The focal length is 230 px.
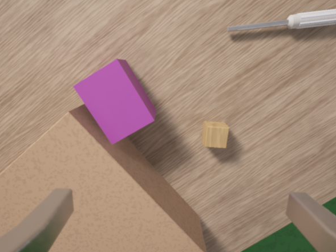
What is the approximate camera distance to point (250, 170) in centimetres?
29.2

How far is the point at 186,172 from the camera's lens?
0.956 feet

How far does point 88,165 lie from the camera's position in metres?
0.21

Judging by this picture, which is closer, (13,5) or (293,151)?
(13,5)

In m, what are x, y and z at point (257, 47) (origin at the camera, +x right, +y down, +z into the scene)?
(0.100, -0.087, 0.252)

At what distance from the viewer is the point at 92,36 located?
0.25 metres

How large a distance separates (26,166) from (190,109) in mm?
181

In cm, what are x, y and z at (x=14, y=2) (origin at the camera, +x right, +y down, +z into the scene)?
(-16.5, -13.3, 23.6)

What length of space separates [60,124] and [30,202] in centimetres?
8.9

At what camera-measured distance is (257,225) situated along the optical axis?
31.3 cm

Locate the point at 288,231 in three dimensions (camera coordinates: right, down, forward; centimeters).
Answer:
(73.4, 63.9, 139.6)

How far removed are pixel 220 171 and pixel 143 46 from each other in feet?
0.59

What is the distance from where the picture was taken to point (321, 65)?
0.849ft

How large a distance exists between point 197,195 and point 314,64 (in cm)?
20.9

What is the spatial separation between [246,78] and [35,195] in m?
0.26

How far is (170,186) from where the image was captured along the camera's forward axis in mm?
294

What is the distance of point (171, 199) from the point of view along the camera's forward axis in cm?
26.4

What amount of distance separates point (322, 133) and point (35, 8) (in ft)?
1.18

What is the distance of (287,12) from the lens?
243 millimetres
